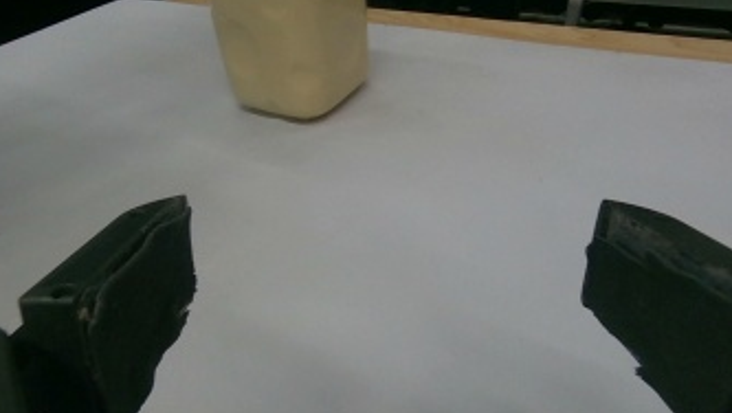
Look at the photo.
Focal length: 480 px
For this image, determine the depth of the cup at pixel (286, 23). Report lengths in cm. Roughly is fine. Roughly 27 centimeters.
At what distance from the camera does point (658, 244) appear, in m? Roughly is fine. Roughly 0.08 meters.
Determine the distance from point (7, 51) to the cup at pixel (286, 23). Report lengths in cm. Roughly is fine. Roughly 40 centimeters.
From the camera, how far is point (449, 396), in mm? Roughly 170 millimeters.
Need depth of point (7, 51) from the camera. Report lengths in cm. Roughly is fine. Roughly 48 centimeters.
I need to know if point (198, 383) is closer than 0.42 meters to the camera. Yes.
